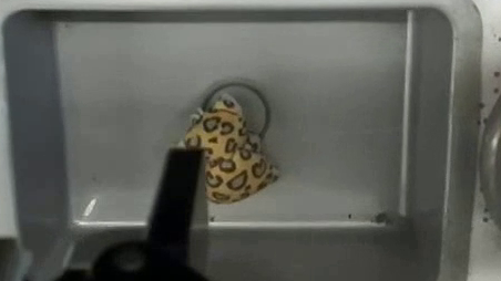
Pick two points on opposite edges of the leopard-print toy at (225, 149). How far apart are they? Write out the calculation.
Physical size ≈ 6.0 cm
Edges: (204, 108), (249, 197)
Apparent size = √((249 - 204)² + (197 - 108)²) = 100 px
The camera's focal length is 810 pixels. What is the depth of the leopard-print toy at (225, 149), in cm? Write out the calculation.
Depth = focal length · physical size / apparent size = 810 · 6.0 / 100 = 48.6 cm
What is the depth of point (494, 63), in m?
0.428
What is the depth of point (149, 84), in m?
0.507
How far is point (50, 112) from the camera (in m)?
0.492
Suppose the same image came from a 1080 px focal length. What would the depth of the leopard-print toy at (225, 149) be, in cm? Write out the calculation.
Depth = focal length · physical size / apparent size = 1080 · 6.0 / 100 = 64.8 cm
